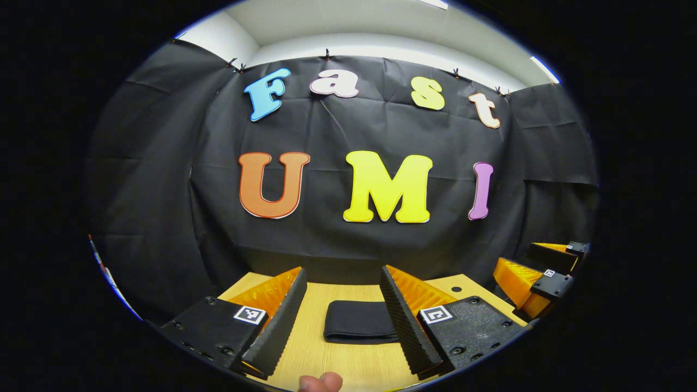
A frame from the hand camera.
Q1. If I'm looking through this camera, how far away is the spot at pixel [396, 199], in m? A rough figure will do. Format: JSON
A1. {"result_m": 0.66}

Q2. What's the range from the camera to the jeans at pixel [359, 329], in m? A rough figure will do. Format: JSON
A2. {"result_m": 0.42}

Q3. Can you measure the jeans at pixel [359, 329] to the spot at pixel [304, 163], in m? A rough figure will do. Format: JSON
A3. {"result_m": 0.73}

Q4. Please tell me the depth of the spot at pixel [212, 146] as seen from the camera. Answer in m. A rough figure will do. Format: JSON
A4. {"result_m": 0.61}

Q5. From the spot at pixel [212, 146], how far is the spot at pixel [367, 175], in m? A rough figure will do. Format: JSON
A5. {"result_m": 0.74}

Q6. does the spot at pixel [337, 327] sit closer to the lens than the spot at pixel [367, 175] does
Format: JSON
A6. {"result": true}

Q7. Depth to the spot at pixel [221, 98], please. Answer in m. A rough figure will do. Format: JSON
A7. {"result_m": 0.59}

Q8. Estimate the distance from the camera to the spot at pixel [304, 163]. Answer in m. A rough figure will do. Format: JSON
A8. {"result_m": 0.66}

